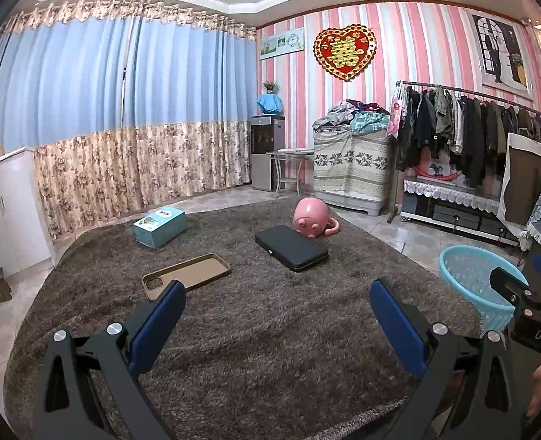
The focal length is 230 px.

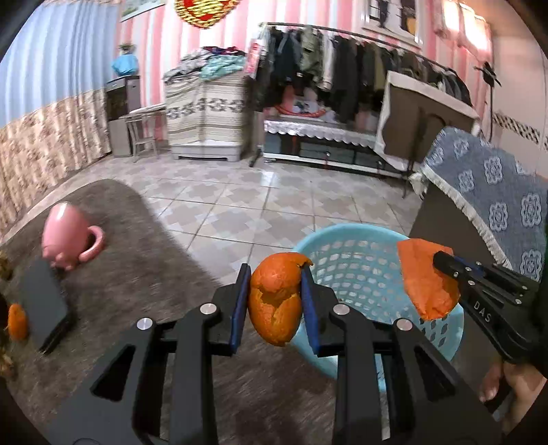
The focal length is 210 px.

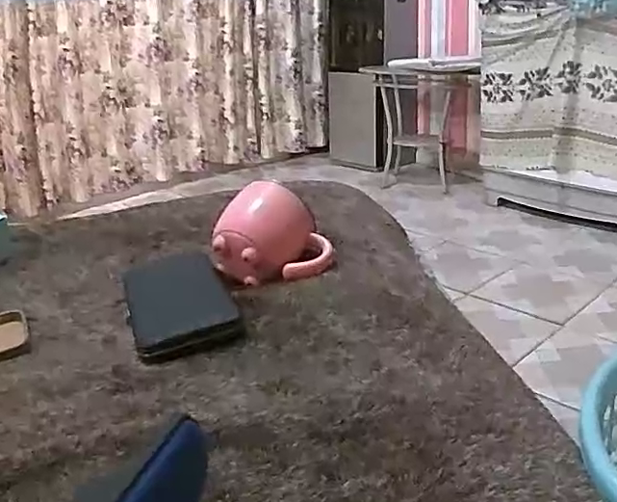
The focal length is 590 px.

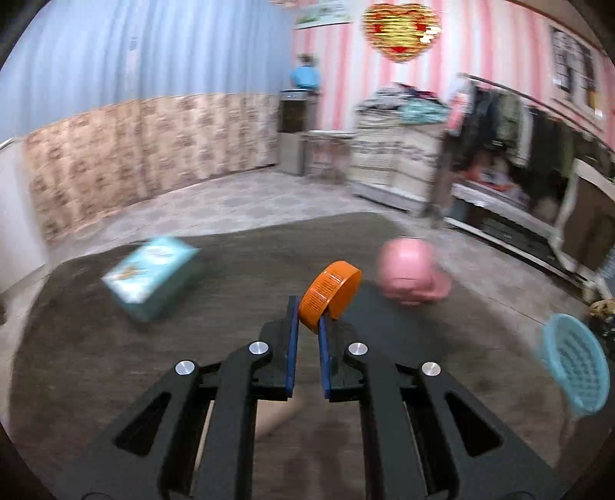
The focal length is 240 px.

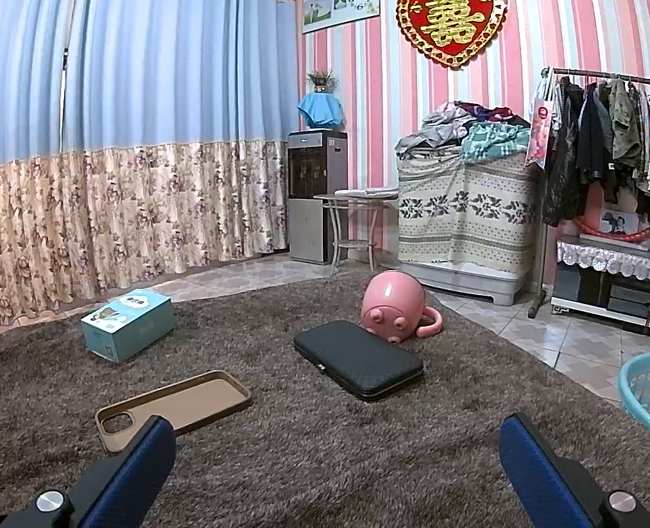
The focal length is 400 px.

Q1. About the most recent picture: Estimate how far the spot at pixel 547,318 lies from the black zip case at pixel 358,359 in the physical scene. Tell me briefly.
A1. Just about 1.84 meters.

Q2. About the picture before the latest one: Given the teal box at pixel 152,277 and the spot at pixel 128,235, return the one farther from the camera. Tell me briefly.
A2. The spot at pixel 128,235 is the farther one.

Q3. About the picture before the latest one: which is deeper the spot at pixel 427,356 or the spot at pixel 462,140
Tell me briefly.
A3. The spot at pixel 462,140, it's more distant.

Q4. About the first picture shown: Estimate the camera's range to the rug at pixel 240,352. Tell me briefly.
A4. It's about 0.21 meters away.

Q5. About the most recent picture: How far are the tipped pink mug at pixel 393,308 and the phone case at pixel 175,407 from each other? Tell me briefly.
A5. Best guess: 0.27 meters.

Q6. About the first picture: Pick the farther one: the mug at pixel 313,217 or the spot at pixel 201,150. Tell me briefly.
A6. It would be the spot at pixel 201,150.

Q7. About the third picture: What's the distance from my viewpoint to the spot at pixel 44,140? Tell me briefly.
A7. I'd estimate 2.44 meters.

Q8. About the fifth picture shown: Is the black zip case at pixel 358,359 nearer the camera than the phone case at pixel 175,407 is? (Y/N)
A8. N

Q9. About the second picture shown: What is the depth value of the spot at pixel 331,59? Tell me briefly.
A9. Estimated at 1.27 meters.

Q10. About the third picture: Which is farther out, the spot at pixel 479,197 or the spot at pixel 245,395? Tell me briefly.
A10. The spot at pixel 479,197 sits farther back.

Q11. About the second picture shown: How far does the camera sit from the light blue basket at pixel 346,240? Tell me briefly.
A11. About 0.31 meters.

